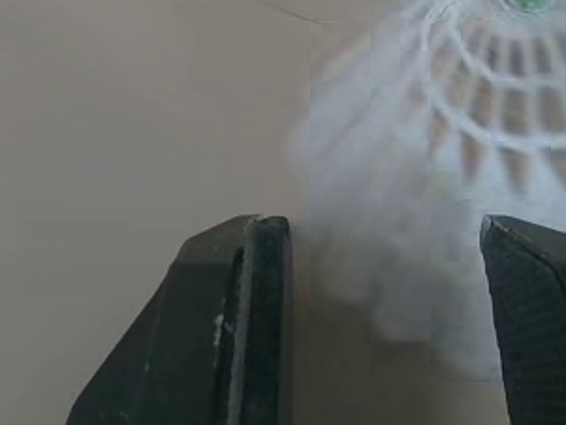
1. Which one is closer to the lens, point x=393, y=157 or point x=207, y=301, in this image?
point x=207, y=301
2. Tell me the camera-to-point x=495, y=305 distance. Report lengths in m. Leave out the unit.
0.090
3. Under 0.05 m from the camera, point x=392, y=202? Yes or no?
no
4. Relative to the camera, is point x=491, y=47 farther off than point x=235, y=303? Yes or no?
yes
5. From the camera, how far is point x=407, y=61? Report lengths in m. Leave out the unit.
0.116
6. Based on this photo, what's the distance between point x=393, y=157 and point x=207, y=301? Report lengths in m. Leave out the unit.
0.049
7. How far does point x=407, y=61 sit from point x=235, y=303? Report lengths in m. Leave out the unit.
0.061
